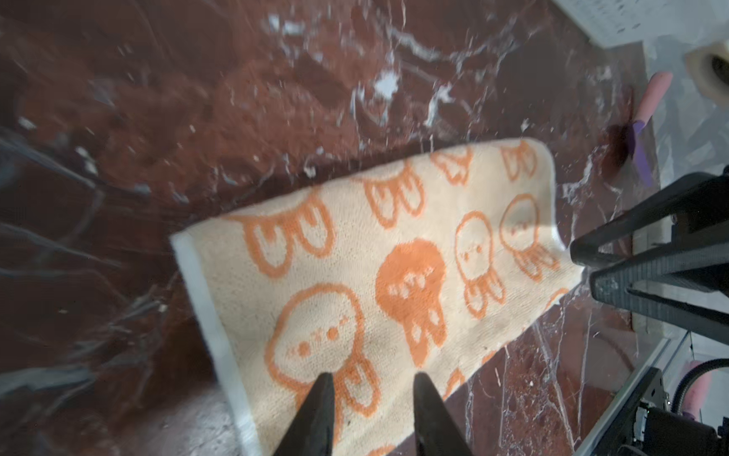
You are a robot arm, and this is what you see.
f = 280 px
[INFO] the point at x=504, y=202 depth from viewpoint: 206 millimetres
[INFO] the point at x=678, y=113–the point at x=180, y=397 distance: 761 millimetres
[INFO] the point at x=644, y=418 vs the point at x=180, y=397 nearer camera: the point at x=180, y=397
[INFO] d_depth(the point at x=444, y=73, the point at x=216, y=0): 75 millimetres
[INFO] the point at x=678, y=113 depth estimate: 473 millimetres
